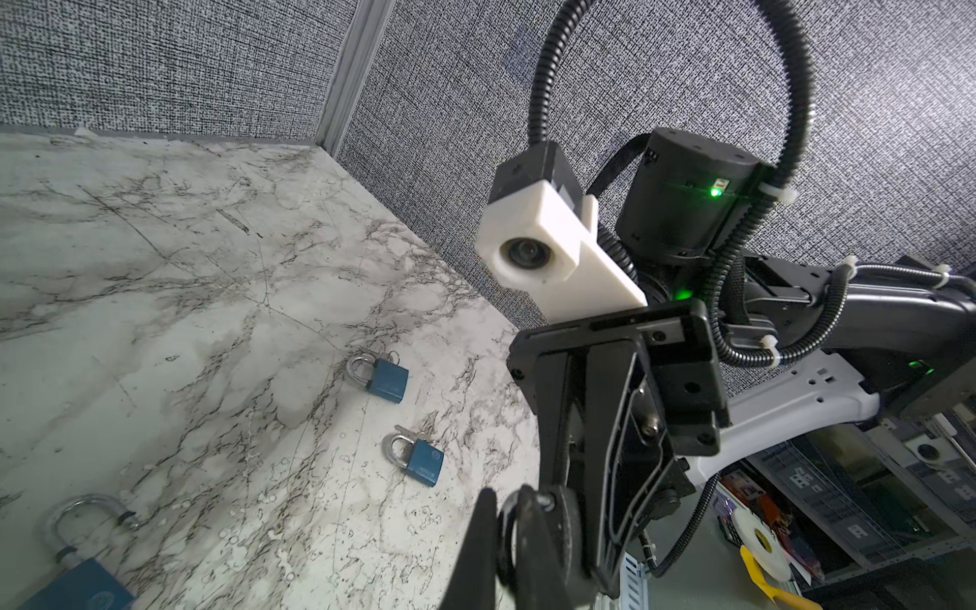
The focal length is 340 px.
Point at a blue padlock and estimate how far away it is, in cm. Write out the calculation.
Location: (388, 382)
Opposite edges: (346, 364), (405, 386)
Size in pixels = √((405 - 346)² + (386 - 364)²) = 63 px
Actual size ≈ 7.2 cm
Depth = focal length × actual size / size in pixels = 340 × 7.2 / 63 = 38.9 cm
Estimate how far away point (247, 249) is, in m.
0.412
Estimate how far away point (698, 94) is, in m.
0.539
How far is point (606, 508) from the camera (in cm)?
12.1
